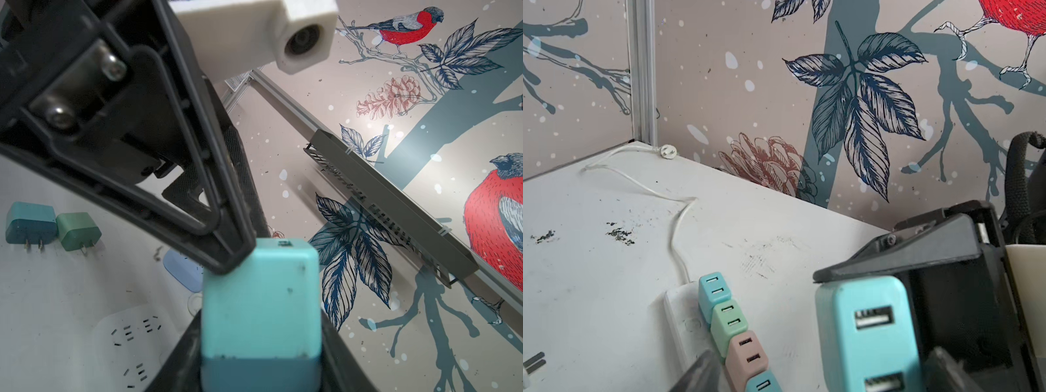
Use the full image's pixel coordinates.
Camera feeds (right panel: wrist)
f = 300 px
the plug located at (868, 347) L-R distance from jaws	0.015 m to the right.
